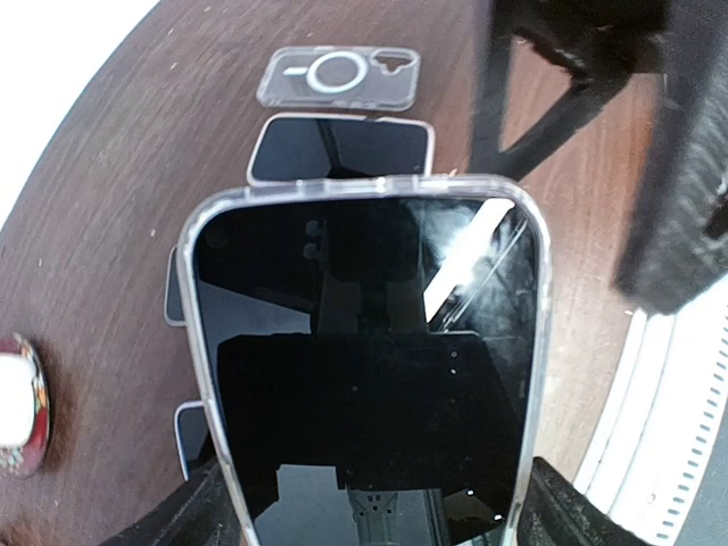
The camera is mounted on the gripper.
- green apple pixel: Not in view
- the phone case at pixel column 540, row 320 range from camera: 3 inches
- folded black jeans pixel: Can't see any folded black jeans
